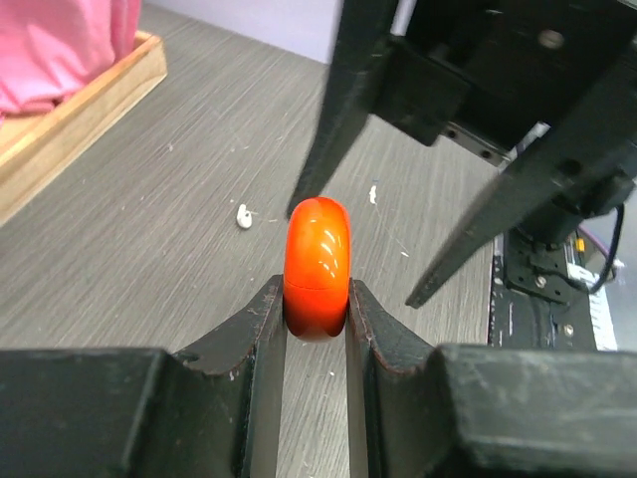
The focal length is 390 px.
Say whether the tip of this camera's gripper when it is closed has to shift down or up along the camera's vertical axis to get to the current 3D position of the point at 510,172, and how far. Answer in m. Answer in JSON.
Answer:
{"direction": "up", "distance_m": 0.042}

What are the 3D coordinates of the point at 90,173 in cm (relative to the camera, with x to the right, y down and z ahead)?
(-24.2, -7.1, 41.0)

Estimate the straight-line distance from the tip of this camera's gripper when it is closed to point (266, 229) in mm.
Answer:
262

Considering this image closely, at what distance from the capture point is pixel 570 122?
0.128 m

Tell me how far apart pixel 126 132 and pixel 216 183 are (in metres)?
0.135

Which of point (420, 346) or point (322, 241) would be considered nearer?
point (420, 346)

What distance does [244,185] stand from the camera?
441mm

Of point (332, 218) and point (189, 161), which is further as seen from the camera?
point (189, 161)

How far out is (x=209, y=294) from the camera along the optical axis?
34.5 cm

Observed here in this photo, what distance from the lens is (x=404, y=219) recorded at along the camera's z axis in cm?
45.3

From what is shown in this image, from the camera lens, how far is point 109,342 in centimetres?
30.2

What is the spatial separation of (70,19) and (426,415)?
1.709 ft

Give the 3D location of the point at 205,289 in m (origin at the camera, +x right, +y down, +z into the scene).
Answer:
(-0.101, 0.043, 0.347)

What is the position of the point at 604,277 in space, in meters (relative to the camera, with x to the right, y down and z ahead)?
(0.292, 0.037, 0.394)

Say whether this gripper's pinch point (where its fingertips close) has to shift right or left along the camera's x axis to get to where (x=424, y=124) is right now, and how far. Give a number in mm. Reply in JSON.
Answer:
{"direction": "right", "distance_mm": 55}

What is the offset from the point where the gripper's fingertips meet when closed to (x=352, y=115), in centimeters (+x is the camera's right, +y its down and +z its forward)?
(1.7, -7.1, 1.7)

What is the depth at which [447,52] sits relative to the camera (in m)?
0.165

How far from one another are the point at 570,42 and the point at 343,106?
0.079 meters

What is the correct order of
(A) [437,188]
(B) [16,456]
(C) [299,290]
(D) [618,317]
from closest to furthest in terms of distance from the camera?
(B) [16,456]
(C) [299,290]
(D) [618,317]
(A) [437,188]

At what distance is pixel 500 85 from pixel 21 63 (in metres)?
0.525

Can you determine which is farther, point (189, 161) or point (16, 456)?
point (189, 161)

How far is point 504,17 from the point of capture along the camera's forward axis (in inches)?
5.22

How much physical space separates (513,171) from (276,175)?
344 millimetres

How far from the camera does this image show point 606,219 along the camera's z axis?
1.719ft

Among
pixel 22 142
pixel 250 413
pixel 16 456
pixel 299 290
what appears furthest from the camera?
pixel 22 142

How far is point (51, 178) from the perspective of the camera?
393 millimetres

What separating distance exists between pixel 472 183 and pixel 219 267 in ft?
1.154
